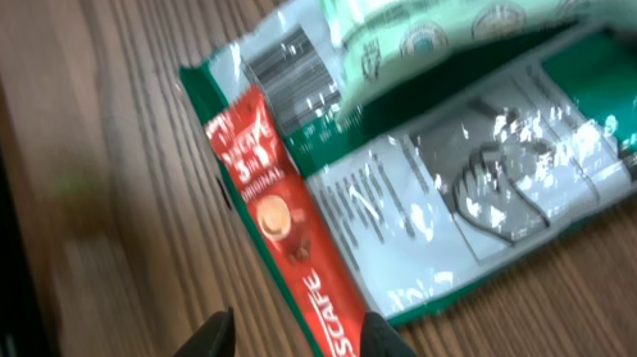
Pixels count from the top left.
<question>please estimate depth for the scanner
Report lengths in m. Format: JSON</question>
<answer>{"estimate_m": null}</answer>
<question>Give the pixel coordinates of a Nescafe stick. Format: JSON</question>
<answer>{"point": [285, 228]}</answer>
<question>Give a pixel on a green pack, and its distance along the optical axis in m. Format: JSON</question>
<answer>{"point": [474, 200], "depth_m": 0.137}</answer>
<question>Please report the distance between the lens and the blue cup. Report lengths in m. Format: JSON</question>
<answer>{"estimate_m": null}</answer>
